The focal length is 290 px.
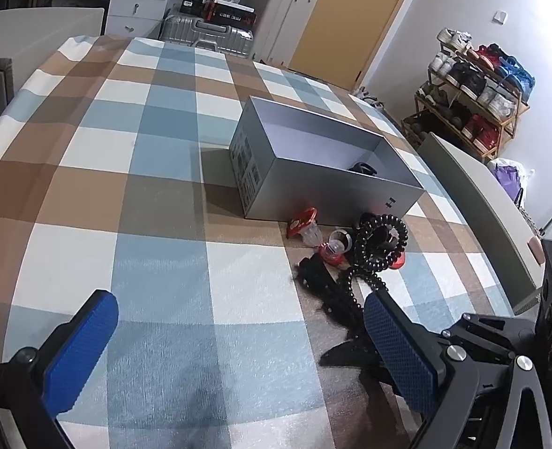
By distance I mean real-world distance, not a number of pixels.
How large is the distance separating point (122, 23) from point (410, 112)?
207.2cm

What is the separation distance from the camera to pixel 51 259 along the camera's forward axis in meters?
0.139

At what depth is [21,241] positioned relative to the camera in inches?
5.25

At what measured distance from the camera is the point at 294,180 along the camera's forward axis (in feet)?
0.705

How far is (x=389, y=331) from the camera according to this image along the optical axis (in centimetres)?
9.3

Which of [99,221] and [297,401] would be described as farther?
[99,221]

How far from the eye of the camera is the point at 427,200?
1.387ft

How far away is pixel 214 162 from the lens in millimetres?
266

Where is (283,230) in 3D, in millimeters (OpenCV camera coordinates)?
(6, 5, 243)

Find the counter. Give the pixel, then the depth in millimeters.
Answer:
[156, 191], 212 millimeters

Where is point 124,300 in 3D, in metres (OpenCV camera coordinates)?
(-0.088, 0.046, 0.149)

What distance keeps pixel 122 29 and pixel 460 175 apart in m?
1.732

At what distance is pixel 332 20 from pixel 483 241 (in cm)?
216.5

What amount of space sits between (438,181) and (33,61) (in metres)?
0.719

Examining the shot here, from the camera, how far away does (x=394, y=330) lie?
0.293 feet

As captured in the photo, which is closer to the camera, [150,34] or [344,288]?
[344,288]

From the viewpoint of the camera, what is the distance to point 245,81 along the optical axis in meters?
0.445

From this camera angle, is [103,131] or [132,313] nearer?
[132,313]
